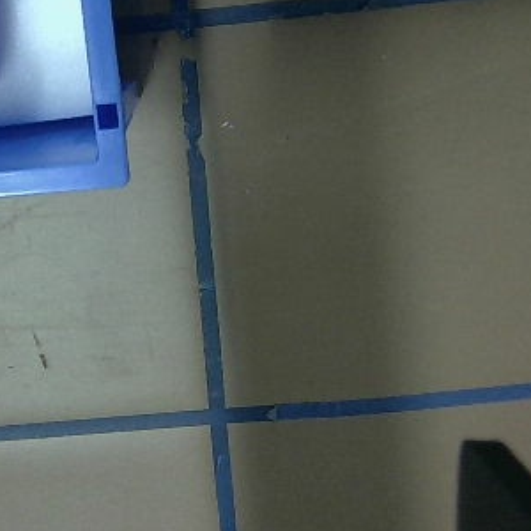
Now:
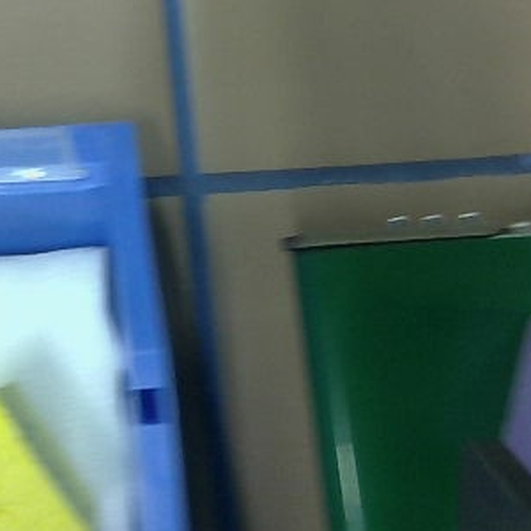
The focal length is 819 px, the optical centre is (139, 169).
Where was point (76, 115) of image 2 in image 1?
out of view
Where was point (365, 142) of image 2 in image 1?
out of view
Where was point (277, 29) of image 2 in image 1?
out of view
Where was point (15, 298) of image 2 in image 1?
out of view
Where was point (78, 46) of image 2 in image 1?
out of view
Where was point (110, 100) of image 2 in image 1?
out of view
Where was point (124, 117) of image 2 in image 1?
out of view
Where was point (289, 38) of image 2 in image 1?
out of view
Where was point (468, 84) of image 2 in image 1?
out of view
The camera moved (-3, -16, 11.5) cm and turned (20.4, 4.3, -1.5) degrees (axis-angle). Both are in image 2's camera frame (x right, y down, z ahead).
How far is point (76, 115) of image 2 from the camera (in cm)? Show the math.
In image 1: out of view, so can't triangulate
Depth ≈ 39.2 cm
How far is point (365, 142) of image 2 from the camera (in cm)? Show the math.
In image 1: out of view, so can't triangulate
Depth ≈ 39.3 cm
